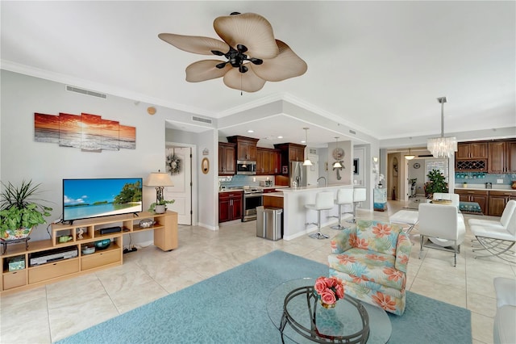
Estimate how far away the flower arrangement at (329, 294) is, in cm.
154.7
